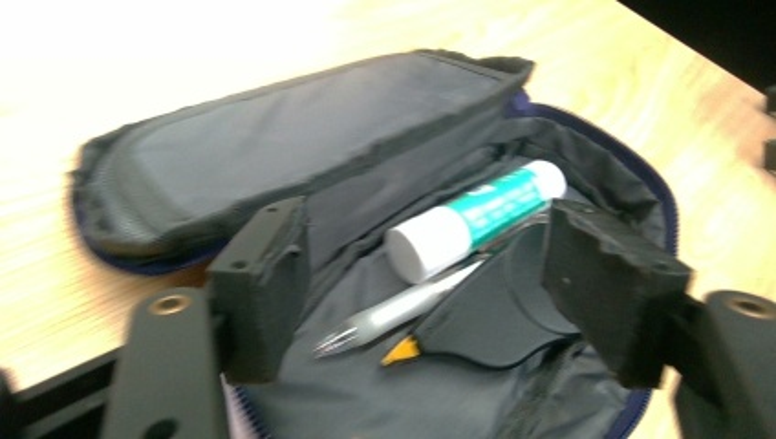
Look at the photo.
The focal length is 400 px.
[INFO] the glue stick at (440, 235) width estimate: 2.2 centimetres
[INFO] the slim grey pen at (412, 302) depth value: 16.4 centimetres
